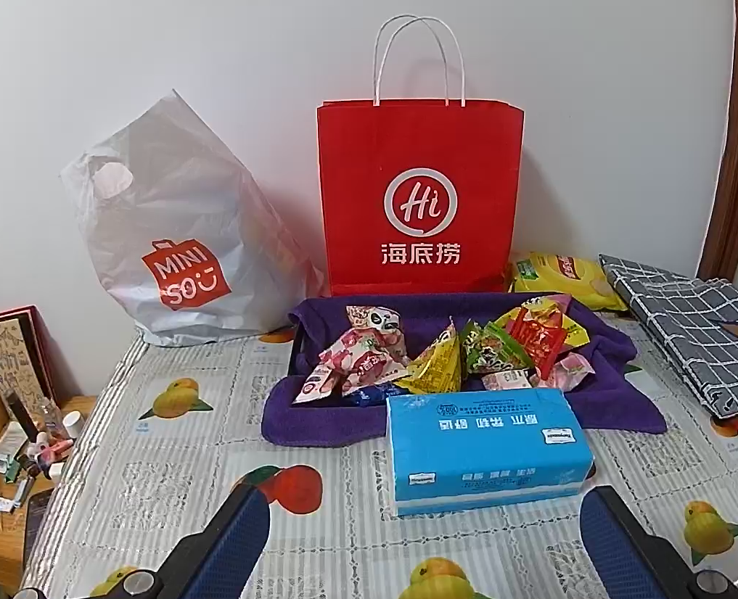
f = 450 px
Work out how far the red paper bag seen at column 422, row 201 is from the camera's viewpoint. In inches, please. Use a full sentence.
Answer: From where the picture was taken, the red paper bag seen at column 422, row 201 is about 19.9 in away.
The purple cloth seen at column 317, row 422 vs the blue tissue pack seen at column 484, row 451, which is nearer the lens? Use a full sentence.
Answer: In the depth comparison of the purple cloth seen at column 317, row 422 and the blue tissue pack seen at column 484, row 451, the closer one is the blue tissue pack.
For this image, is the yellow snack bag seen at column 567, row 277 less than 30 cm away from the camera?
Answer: No.
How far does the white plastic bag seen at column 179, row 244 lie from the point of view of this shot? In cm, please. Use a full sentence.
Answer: From the viewpoint of this photo, the white plastic bag seen at column 179, row 244 is 46.5 cm away.
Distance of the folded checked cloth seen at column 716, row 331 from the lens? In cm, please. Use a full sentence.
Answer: The z-distance from the camera to the folded checked cloth seen at column 716, row 331 is 49.8 cm.
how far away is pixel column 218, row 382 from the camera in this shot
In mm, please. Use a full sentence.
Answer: From the lens, pixel column 218, row 382 is about 476 mm away.
